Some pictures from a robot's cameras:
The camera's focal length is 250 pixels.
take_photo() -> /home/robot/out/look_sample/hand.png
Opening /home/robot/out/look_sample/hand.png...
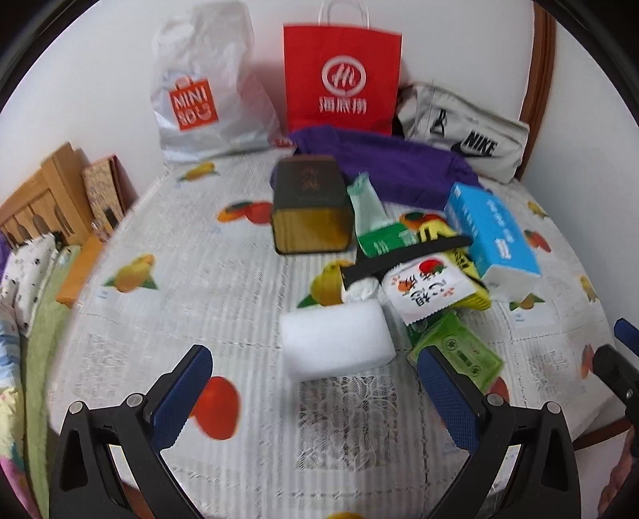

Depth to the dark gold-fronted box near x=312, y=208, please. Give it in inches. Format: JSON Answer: {"estimate_in": 8.7}
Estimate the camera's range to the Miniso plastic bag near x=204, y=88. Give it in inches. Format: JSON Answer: {"estimate_in": 11.2}
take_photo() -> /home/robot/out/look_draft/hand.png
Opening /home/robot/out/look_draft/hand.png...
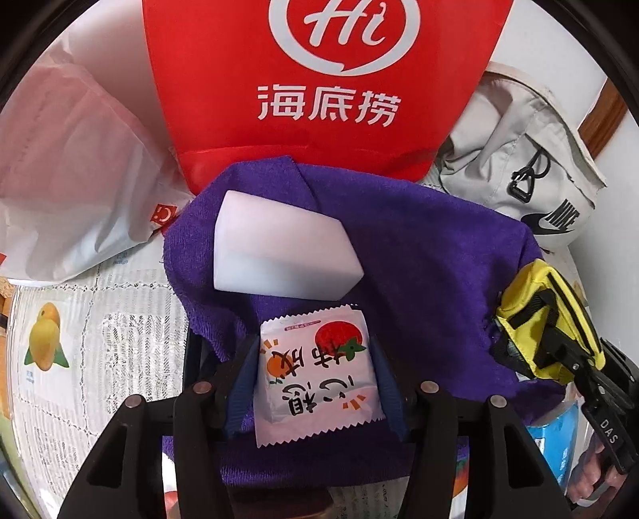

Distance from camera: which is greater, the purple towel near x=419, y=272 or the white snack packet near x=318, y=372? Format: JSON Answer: {"estimate": "purple towel"}
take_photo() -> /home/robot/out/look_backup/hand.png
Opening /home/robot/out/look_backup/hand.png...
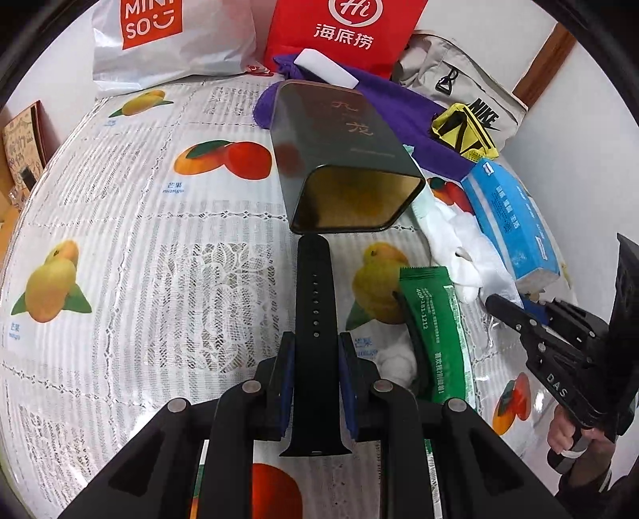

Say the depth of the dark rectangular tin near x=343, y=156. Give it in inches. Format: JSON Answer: {"estimate_in": 4.6}
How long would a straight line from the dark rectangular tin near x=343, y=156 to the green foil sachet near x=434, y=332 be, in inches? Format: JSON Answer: {"estimate_in": 4.6}
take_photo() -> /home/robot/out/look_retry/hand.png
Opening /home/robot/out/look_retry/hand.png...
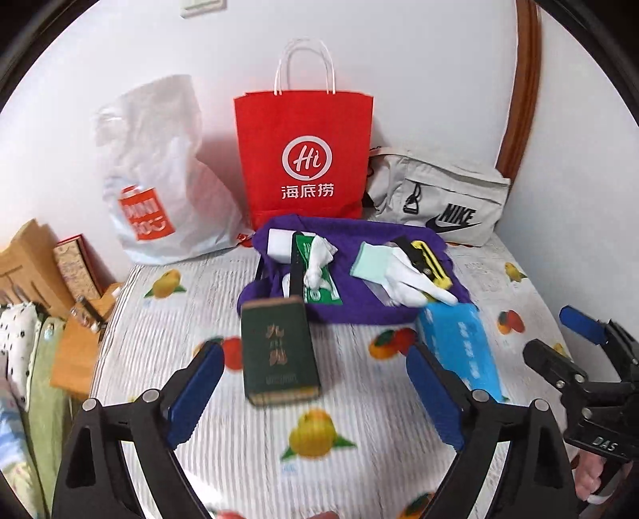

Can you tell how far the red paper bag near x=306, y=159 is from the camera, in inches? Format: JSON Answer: {"estimate_in": 15.2}
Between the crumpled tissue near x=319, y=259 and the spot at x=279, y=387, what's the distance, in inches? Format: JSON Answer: {"estimate_in": 8.1}
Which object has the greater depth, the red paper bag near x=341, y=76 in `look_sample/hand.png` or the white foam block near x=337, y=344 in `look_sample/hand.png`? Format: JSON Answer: {"estimate": "red paper bag"}
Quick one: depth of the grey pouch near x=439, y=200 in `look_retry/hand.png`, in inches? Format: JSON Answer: {"estimate_in": 16.7}
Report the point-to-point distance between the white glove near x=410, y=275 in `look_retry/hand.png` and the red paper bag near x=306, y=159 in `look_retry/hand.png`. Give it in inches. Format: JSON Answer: {"estimate_in": 10.1}
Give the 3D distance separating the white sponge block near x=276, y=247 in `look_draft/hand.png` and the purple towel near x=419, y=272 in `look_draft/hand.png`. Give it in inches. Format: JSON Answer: {"estimate_in": 4.8}
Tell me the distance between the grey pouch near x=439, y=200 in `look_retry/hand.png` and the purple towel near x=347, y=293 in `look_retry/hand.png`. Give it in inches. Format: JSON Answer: {"estimate_in": 10.4}
